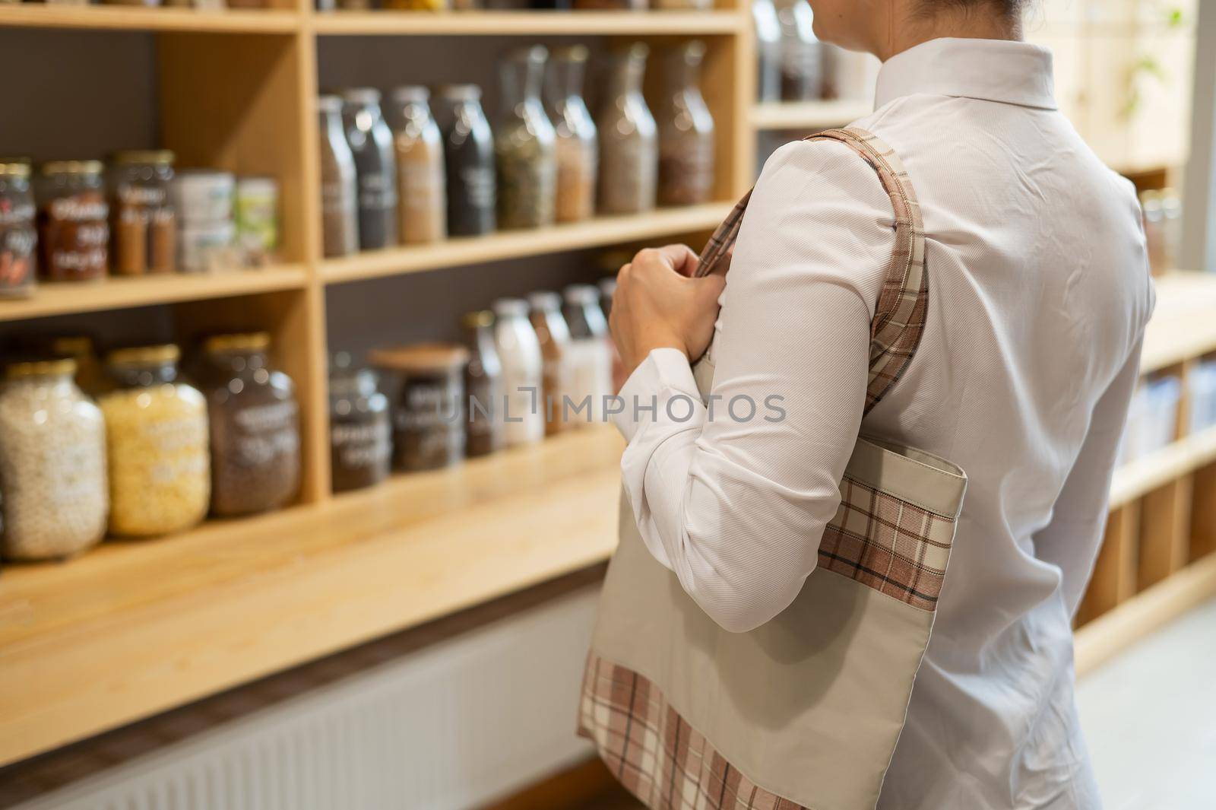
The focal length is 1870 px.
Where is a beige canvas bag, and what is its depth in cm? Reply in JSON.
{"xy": [812, 649], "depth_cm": 159.9}
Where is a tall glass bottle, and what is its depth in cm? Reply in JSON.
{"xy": [526, 142], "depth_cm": 265.5}
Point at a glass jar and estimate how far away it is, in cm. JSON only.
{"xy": [153, 444], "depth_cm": 224.8}
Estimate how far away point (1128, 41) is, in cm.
350.0
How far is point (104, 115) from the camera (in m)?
2.404
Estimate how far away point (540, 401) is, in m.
2.771
